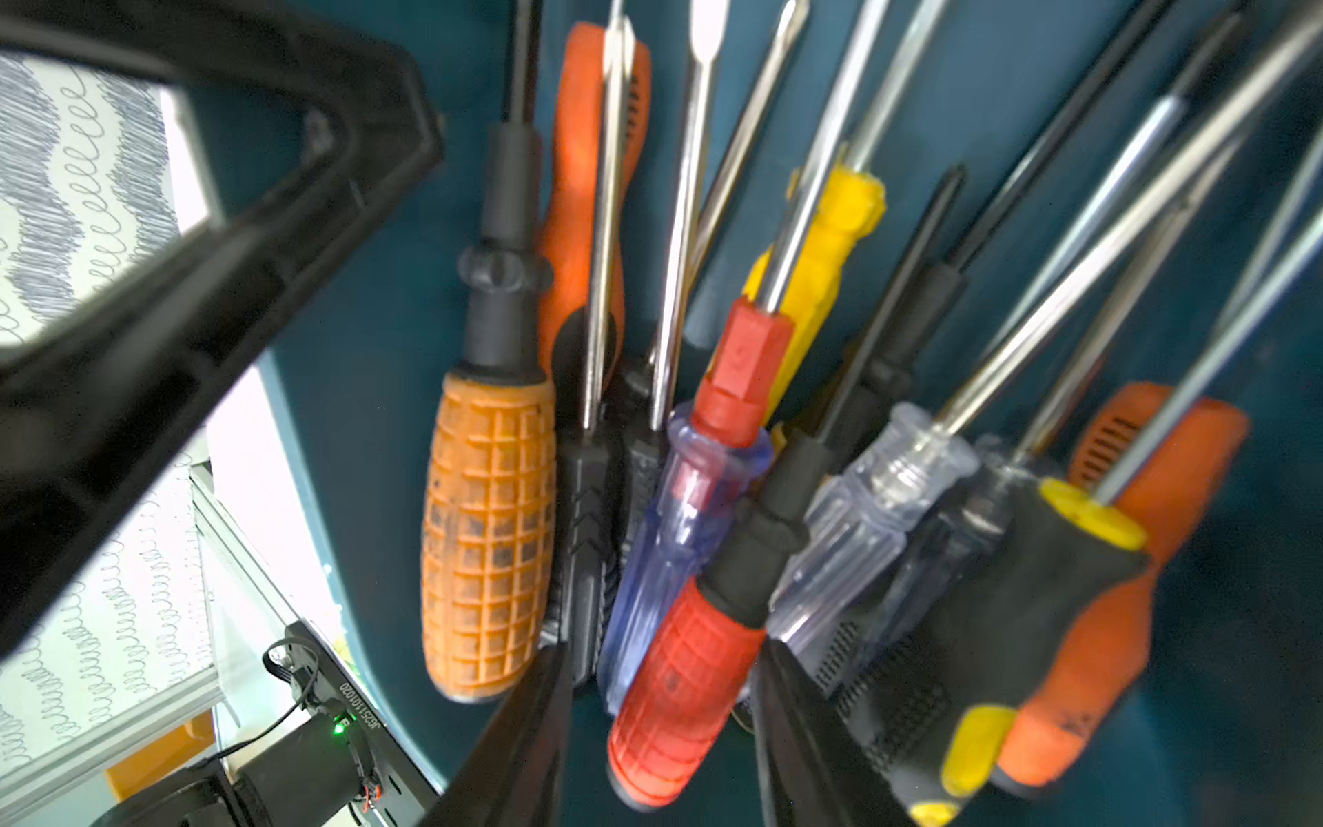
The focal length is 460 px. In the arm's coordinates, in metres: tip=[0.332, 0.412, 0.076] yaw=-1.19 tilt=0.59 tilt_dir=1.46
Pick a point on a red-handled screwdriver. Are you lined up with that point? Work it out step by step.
Red-handled screwdriver: pixel (688, 688)
Where the gripper would land: (657, 670)
Gap right in the picture ≈ 0.009 m
Gap up in the picture ≈ 0.003 m
Picture right, in the arm's axes = (cos(yaw), sin(yaw)) = (cos(-1.19), sin(-1.19)) = (0.372, -0.928)
Picture up, in the arm's axes = (-sin(yaw), cos(yaw)) = (0.928, 0.372)
Move = gap right × picture right + gap up × picture up = 0.009 × (0.372, -0.928) + 0.003 × (0.928, 0.372) = (0.006, -0.007) m
Target = tip + move = (0.332, 0.412) + (0.006, -0.007) = (0.338, 0.405) m
Distance to move = √(0.006² + (-0.007)²) = 0.009 m
Lined up (within 0.02 m)? 0.009 < 0.02, so yes
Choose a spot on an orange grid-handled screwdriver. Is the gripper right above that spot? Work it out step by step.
Orange grid-handled screwdriver: pixel (492, 536)
Where the gripper would land: (657, 670)
Gap right in the picture ≈ -0.028 m
Gap up in the picture ≈ 0.027 m
Picture right, in the arm's axes = (cos(yaw), sin(yaw)) = (cos(-1.19), sin(-1.19)) = (0.372, -0.928)
Picture up, in the arm's axes = (-sin(yaw), cos(yaw)) = (0.928, 0.372)
Move = gap right × picture right + gap up × picture up = -0.028 × (0.372, -0.928) + 0.027 × (0.928, 0.372) = (0.015, 0.036) m
Target = tip + move = (0.332, 0.412) + (0.015, 0.036) = (0.347, 0.448) m
Distance to move = √(0.015² + 0.036²) = 0.039 m
Lined up (within 0.02 m)? 0.039 ≥ 0.02, so no
